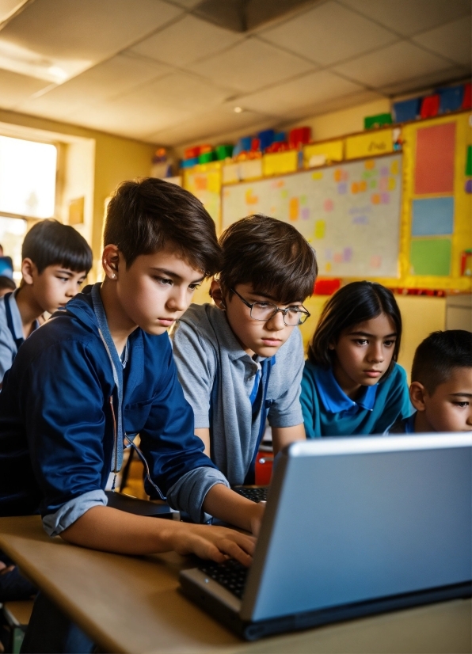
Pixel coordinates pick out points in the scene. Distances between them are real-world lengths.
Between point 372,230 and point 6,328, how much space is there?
2533 millimetres

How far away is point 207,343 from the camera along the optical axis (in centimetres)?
138

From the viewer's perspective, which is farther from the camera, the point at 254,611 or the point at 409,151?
the point at 409,151

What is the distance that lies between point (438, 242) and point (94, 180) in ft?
9.92

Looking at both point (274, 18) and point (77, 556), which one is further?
point (274, 18)

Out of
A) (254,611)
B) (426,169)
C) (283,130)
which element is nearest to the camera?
(254,611)

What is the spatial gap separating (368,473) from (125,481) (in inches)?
106

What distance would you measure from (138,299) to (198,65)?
2989mm

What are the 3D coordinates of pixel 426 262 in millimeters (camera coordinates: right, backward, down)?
(1132, -3668, -384)

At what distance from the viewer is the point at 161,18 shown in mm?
3066

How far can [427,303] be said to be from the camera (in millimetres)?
3686

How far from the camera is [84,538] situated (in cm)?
84

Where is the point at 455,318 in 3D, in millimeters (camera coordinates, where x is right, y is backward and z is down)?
(1173, -3295, -44)

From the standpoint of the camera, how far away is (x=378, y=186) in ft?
12.8

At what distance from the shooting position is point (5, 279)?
315 cm

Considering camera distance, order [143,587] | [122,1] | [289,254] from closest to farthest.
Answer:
[143,587] → [289,254] → [122,1]

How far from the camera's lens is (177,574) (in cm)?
77

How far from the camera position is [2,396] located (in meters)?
1.04

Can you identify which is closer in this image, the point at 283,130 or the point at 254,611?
the point at 254,611

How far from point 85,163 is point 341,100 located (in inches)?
93.4

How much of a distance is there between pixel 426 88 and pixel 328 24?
39.8 inches

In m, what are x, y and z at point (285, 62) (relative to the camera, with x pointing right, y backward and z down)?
(0.28, -3.51, -1.51)

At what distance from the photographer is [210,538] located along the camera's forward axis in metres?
0.81
